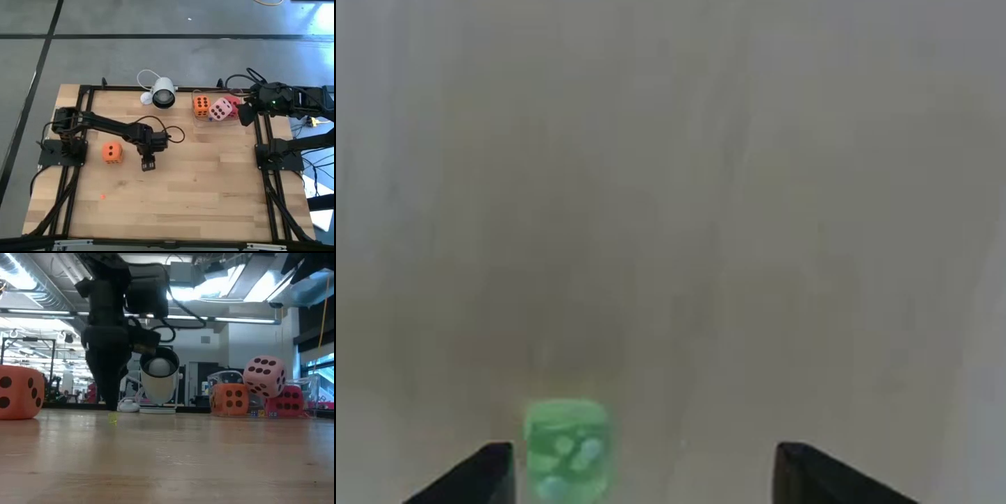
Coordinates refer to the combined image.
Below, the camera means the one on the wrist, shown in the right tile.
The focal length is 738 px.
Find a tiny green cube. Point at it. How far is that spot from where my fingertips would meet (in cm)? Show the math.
Where the fingertips would meet: at (637, 476), depth ≈ 11.0 cm
Tiny green cube: at (566, 452), depth ≈ 12.6 cm
Forward = object depth − fingertip depth = 12.6 − 11.0 = 1.6 cm
Right of the fingertips ≈ -1.1 cm
Down from the fingertips ≈ -0.1 cm
Straight-line distance = √(forward² + right² + down²) = √(1.6² + (-1.1)² + (-0.1)²) = 1.9 cm
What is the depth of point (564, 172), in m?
0.117
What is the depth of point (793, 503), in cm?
9.7
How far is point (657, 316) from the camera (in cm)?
12.4
